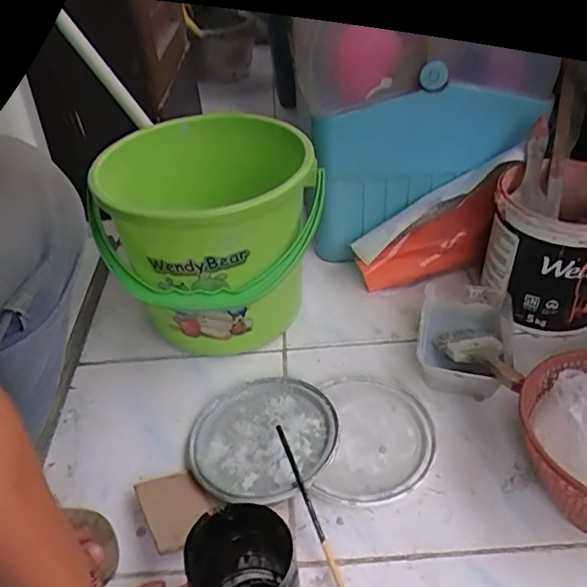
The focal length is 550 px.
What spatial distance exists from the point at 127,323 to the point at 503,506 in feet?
1.88

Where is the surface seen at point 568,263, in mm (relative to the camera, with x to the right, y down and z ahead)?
(376, -41, 755)

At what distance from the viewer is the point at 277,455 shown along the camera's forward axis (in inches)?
25.08

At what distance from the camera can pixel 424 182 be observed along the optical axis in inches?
36.20

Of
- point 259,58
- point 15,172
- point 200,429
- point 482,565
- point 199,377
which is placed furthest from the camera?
point 259,58

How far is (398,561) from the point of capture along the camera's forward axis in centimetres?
55.1

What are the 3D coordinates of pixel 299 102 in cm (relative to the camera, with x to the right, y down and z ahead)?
(1.2, -39.9, 114.9)

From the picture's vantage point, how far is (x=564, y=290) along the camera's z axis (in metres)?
0.77

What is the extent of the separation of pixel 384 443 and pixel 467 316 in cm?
26.8

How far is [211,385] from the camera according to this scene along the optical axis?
749 mm

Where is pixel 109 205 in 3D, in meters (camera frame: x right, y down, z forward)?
(-0.220, -0.105, 0.658)

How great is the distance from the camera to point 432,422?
2.186ft

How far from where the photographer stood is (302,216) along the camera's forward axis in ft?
2.39

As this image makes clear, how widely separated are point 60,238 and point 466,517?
0.48 metres

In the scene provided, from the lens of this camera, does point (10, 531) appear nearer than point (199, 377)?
Yes

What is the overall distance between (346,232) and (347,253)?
0.160 ft

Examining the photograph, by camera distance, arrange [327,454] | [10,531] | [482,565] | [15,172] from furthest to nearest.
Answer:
[327,454], [482,565], [15,172], [10,531]

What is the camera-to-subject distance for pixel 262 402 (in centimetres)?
70.4

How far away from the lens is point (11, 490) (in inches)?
13.54

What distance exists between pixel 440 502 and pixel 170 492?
0.29 m

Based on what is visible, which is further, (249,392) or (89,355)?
(89,355)

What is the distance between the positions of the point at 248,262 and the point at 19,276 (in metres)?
0.32
